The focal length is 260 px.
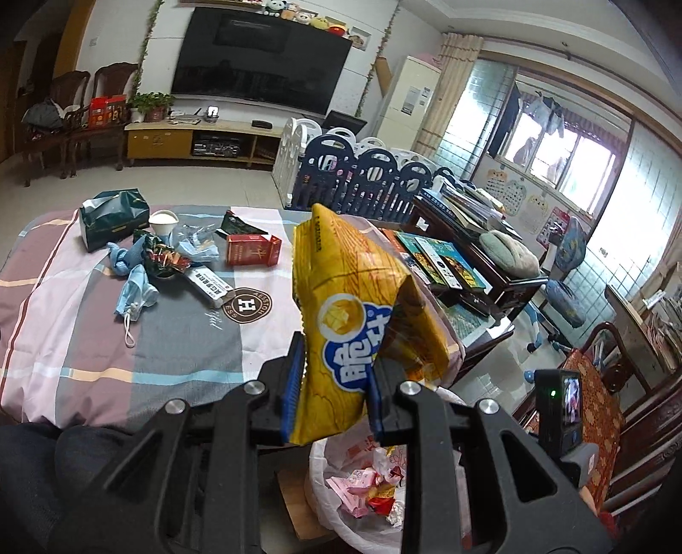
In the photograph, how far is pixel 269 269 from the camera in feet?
1.611

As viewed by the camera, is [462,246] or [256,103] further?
[256,103]

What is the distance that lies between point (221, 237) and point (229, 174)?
6.104ft

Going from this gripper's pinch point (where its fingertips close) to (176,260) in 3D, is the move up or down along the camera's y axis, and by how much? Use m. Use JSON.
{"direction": "up", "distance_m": 0.056}

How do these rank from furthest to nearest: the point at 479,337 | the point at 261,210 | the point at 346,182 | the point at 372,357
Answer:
the point at 346,182
the point at 261,210
the point at 479,337
the point at 372,357

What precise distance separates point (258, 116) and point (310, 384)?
2821 mm

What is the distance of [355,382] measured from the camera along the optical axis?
89mm

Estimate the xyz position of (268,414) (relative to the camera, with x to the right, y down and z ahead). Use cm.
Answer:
(-1.8, 4.1, 6.7)

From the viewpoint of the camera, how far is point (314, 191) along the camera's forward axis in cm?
174.9

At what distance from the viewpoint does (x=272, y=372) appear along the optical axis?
8.7cm

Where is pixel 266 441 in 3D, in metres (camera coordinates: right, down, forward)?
(-0.018, 0.048, 0.062)

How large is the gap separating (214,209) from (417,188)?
179.0 cm

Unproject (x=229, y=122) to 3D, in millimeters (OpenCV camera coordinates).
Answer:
(-957, -1444, 2076)

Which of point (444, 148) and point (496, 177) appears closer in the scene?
point (444, 148)

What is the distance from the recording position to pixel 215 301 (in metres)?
0.363

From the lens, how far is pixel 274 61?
1.888m

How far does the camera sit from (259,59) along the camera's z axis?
1823 mm

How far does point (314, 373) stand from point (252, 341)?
0.287m

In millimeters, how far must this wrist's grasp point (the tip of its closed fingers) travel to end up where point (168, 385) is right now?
252

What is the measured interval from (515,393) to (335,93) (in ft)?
10.076

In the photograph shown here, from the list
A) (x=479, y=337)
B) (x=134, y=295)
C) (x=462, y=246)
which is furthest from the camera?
(x=462, y=246)

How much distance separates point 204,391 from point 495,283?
2.604 feet

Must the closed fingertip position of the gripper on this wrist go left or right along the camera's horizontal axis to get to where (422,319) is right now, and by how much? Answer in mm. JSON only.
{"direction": "right", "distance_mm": 42}

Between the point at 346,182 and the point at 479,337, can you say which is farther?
the point at 346,182

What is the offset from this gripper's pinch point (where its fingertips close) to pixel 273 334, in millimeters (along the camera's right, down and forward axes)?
(-84, 55, 244)

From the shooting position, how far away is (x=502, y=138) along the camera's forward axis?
2.603 meters

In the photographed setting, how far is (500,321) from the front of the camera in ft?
2.001
